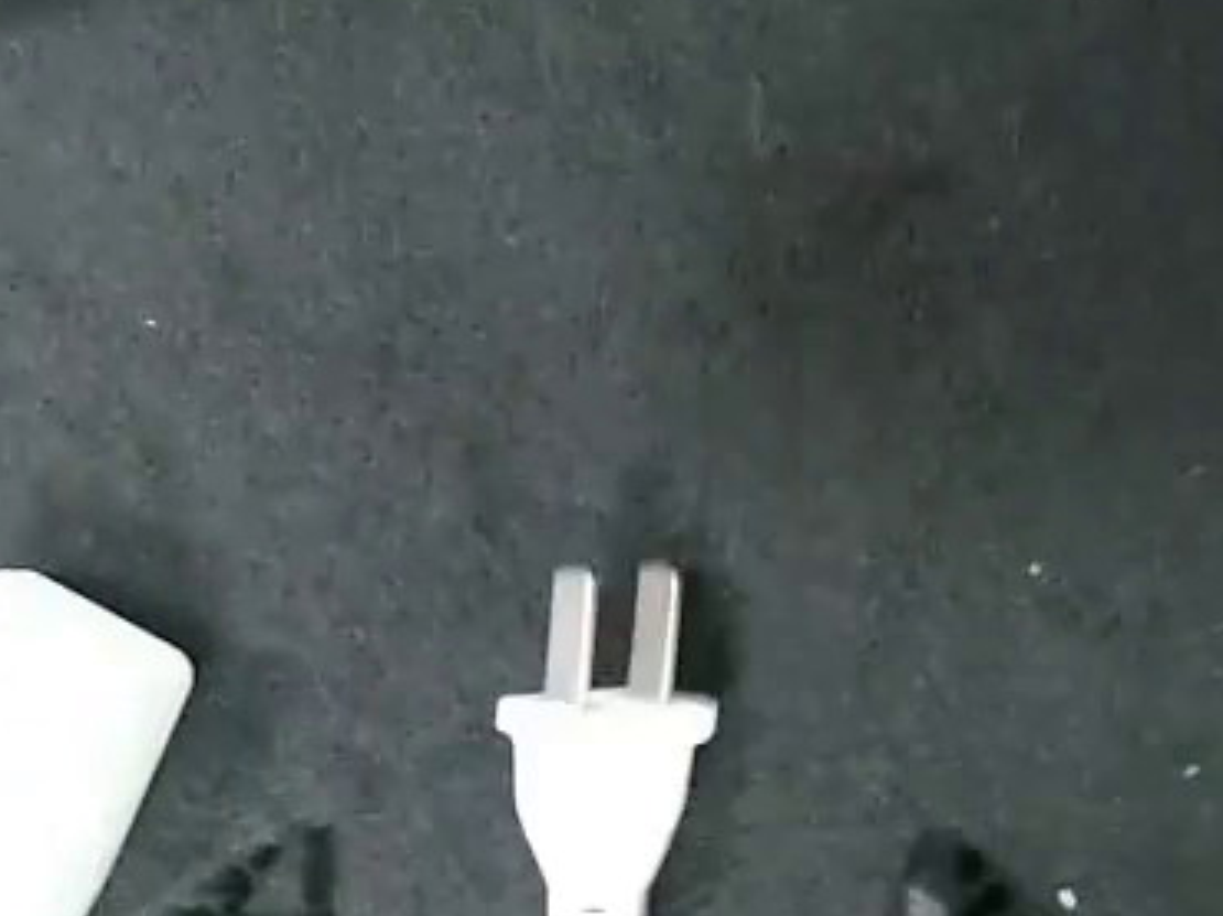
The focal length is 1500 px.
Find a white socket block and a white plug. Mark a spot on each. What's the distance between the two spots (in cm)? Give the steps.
White socket block: at (28, 715), depth ≈ 17.8 cm
White plug: at (599, 755), depth ≈ 16.8 cm
Gap in the image plane ≈ 6.7 cm
Depth gap = 17.8 - 16.8 = 1.0 cm
Total distance = √(gap in the image plane² + depth gap²) = √(6.7² + 1.0²) = 6.8 cm
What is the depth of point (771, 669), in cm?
17.6
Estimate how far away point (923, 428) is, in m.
0.168
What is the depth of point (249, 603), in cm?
18.9
